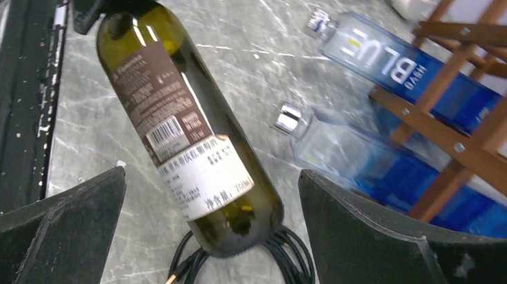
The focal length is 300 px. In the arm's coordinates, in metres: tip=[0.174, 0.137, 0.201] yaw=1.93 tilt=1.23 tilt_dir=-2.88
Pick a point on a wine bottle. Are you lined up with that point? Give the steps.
Wine bottle: at (227, 199)
Going straight down, the gripper lands at: (190, 197)
Gap right in the image ≈ 0.025 m
Gap up in the image ≈ -0.002 m
Image right, in the arm's axes = (cos(yaw), sin(yaw)) = (cos(1.93), sin(1.93)) = (-0.352, 0.936)
Image up, in the arm's axes = (-sin(yaw), cos(yaw)) = (-0.936, -0.352)
Move = gap right * image right + gap up * image up = 0.025 * (-0.352, 0.936) + (-0.002) * (-0.936, -0.352) = (-0.007, 0.024) m
Goal = tip + move = (0.174, 0.137) + (-0.007, 0.024) = (0.167, 0.161) m
Length of the move = sqrt((-0.007)^2 + 0.024^2) = 0.025 m
Lined up (within 0.02 m)? 0.025 >= 0.02, so no
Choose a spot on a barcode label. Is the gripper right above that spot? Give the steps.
Barcode label: at (168, 131)
Going straight down, the gripper lands at: (190, 197)
Gap right in the image ≈ -0.018 m
Gap up in the image ≈ 0.043 m
Image right, in the arm's axes = (cos(yaw), sin(yaw)) = (cos(1.93), sin(1.93)) = (-0.352, 0.936)
Image up, in the arm's axes = (-sin(yaw), cos(yaw)) = (-0.936, -0.352)
Move = gap right * image right + gap up * image up = -0.018 * (-0.352, 0.936) + 0.043 * (-0.936, -0.352) = (-0.034, -0.032) m
Goal = tip + move = (0.174, 0.137) + (-0.034, -0.032) = (0.140, 0.105) m
Length of the move = sqrt((-0.034)^2 + (-0.032)^2) = 0.047 m
Lined up (within 0.02 m)? 0.047 >= 0.02, so no
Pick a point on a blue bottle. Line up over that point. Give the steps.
Blue bottle: at (360, 46)
Going straight down, the gripper lands at: (190, 197)
Gap right in the image ≈ 0.214 m
Gap up in the image ≈ 0.203 m
Image right, in the arm's axes = (cos(yaw), sin(yaw)) = (cos(1.93), sin(1.93)) = (-0.352, 0.936)
Image up, in the arm's axes = (-sin(yaw), cos(yaw)) = (-0.936, -0.352)
Move = gap right * image right + gap up * image up = 0.214 * (-0.352, 0.936) + 0.203 * (-0.936, -0.352) = (-0.265, 0.129) m
Goal = tip + move = (0.174, 0.137) + (-0.265, 0.129) = (-0.091, 0.266) m
Length of the move = sqrt((-0.265)^2 + 0.129^2) = 0.295 m
Lined up already (within 0.02 m)? 0.295 >= 0.02, so no
